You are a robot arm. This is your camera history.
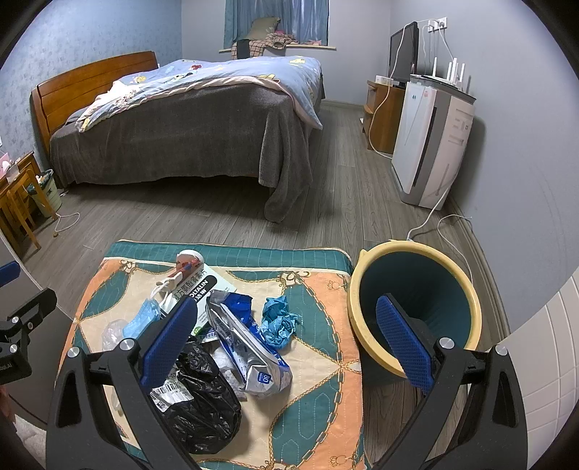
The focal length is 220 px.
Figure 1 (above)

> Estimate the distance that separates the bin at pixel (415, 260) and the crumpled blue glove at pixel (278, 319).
Approximately 29.5 centimetres.
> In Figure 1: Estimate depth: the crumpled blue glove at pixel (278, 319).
Approximately 27.8 centimetres.
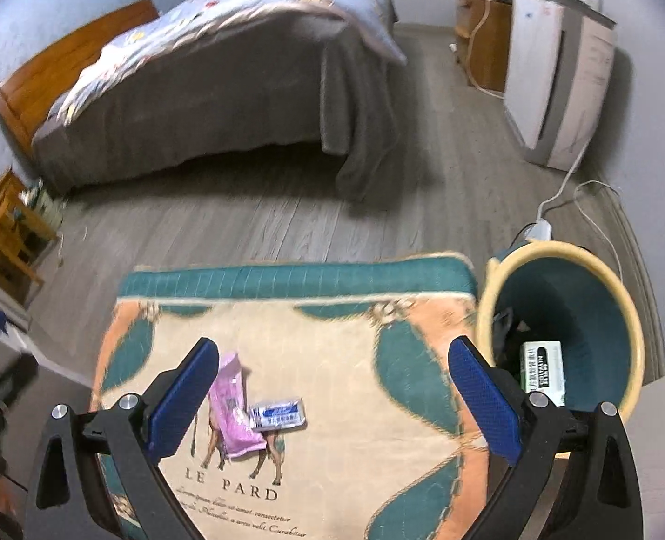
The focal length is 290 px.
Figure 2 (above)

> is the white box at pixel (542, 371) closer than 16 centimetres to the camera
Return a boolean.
False
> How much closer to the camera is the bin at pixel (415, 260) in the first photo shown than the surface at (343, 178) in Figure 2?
32.9 centimetres.
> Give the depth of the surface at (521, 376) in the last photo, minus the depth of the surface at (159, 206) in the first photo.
-56.6 centimetres.
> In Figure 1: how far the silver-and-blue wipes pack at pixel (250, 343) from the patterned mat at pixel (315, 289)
Approximately 16.0 centimetres.
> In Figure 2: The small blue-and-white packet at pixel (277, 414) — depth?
Approximately 26.0 centimetres.
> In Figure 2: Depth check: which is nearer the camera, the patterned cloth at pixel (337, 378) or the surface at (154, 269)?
The patterned cloth at pixel (337, 378).
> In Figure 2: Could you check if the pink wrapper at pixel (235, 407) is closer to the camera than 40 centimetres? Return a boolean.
True
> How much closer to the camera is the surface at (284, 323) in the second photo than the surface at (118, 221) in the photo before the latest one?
51.1 centimetres.
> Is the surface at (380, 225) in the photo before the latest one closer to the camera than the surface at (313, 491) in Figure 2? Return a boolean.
False
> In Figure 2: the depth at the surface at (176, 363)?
Approximately 31.3 centimetres.
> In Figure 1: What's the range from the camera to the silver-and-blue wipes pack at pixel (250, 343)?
Approximately 21.1 centimetres.
